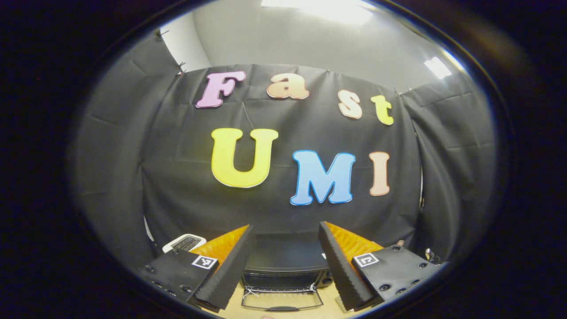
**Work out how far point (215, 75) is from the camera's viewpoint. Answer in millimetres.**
Approximately 736mm

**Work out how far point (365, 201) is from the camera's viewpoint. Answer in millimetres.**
Approximately 727mm

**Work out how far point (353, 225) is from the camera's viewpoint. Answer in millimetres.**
Approximately 700mm

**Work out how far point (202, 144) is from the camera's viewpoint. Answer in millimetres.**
Approximately 673mm

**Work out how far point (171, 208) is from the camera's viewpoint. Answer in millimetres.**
Approximately 583mm

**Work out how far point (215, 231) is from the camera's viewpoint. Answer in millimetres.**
Approximately 616mm

